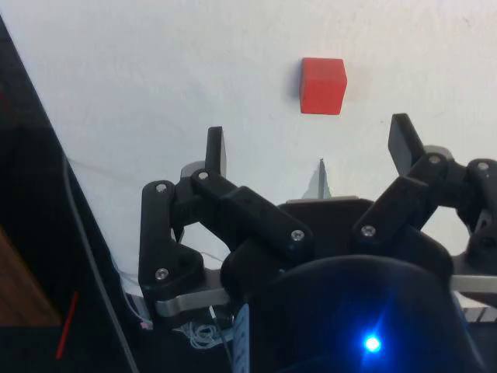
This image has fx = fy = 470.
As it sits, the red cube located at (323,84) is 5 centimeters tall.
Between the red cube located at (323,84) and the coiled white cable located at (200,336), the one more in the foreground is the red cube.
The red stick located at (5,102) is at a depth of 162 centimeters.
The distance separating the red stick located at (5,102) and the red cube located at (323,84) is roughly 142 centimeters.
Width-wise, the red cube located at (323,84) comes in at 5 centimeters.
